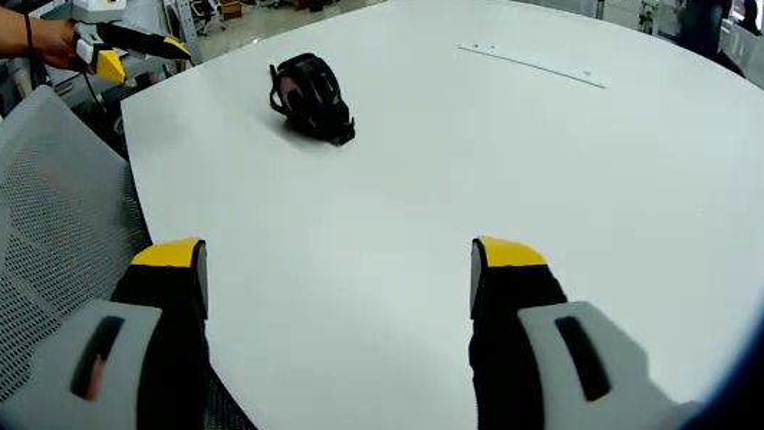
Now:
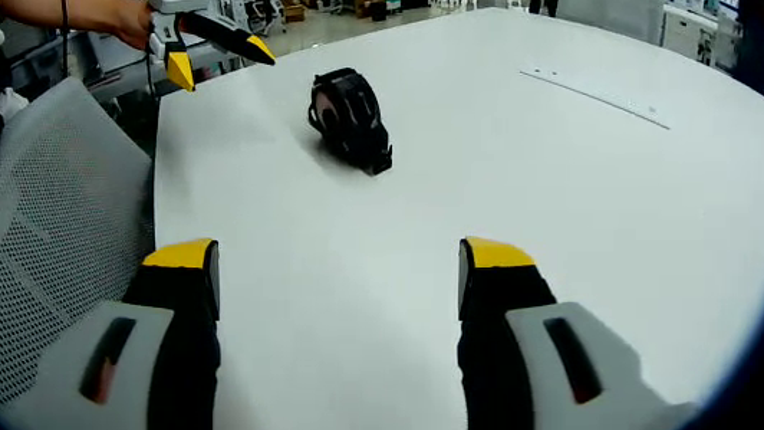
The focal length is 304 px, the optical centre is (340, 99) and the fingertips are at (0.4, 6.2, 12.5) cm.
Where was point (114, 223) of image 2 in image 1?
[103, 225]
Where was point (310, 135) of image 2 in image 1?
[274, 118]
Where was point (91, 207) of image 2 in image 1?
[76, 212]
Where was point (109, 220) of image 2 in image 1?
[99, 222]
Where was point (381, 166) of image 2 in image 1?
[346, 136]
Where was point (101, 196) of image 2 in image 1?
[85, 200]
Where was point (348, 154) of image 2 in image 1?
[314, 129]
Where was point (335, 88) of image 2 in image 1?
[299, 71]
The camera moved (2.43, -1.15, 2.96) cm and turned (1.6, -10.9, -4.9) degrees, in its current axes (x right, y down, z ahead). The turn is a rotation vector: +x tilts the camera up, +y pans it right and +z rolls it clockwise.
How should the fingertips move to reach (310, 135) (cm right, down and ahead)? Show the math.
Match in image 1: (274, 118)
Lens distortion: small
Without the rotation = (274, 118) rotated by (-1.6, 10.9, 4.9) degrees = (331, 123)
Shift in x = 331 − 310 = 21 px
Pixels from centre = 331 − 340 = -9 px
Depth = (focal length × move right − pixels from centre × move ahead) / shift = (304 × 2.43 − (-9) × 2.96) / 21 = (738.72 − (-26.64)) / 21 = 765.36 / 21 = 36.4 cm
Right of the camera = (x − centre x) × depth / focal length = (310 − 340) × 36.4 / 304 = -3.6 cm
Down from the camera = (y − centre y) × depth / focal length = (135 − 99) × 36.4 / 304 = 4.3 cm
From the fingertips = (right, down, depth) − fingertips = (-3.6, 4.3, 36.4) − (0.4, 6.2, 12.5) = (-4.0, -1.9, 23.9) cm
Between the fingers? no
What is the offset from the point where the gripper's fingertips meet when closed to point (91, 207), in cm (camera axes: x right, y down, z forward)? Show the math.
Match in image 1: (76, 212)
Lens distortion: large, but it mostly cancels out here
Without the rotation = (76, 212) rotated by (-1.6, 10.9, 4.9) degrees = (155, 188)
Shift in x = 155 − 91 = 64 px
Pixels from centre = 155 − 340 = -185 px
Depth = (focal length × move right − pixels from centre × move ahead) / shift = (304 × 2.43 − (-185) × 2.96) / 64 = (738.72 − (-547.6)) / 64 = 1286.32 / 64 = 20.1 cm
Right of the camera ≈ -23.6 cm
Down from the camera ≈ 10.2 cm
From the fingertips = (right, down, depth) − fingertips = (-23.6, 10.2, 20.1) − (0.4, 6.2, 12.5) = (-24.0, 4.0, 7.6) cm
Between the fingers? no
